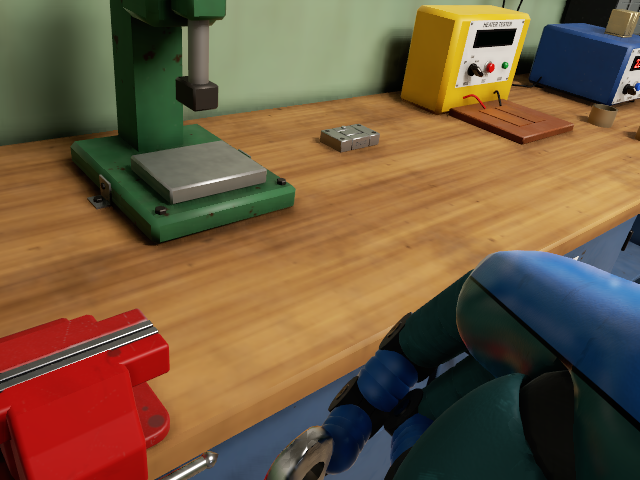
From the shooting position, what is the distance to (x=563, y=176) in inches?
44.35

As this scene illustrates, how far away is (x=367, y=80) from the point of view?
1472 millimetres

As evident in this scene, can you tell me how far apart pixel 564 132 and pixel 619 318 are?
4.754 ft

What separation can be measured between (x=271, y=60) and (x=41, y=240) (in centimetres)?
71.3

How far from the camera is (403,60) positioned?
5.013 ft

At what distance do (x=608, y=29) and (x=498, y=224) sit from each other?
3.667 ft

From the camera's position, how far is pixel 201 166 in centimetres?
81.2

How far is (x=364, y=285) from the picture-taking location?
0.711 metres

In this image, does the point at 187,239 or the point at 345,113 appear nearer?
the point at 187,239

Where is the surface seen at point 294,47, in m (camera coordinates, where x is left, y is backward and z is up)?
(0.059, -1.268, 0.444)

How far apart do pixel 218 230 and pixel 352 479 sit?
1.391ft

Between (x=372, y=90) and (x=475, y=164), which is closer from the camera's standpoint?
(x=475, y=164)

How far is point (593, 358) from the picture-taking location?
0.249ft

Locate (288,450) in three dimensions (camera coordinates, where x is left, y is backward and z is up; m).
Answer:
(0.008, -0.138, -0.053)

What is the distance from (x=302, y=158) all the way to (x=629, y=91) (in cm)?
112.2

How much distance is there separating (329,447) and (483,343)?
5.8 cm

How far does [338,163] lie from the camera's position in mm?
1050

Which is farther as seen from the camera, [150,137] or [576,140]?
[576,140]

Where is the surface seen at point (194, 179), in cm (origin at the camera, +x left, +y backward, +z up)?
(17.6, -77.2, 8.5)

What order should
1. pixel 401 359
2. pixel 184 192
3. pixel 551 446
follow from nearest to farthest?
pixel 551 446 < pixel 401 359 < pixel 184 192

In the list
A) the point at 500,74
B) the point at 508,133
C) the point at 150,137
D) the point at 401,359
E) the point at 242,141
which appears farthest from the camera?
the point at 500,74

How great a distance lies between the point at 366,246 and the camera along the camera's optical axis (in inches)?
31.34

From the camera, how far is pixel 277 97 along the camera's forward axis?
1.303 metres
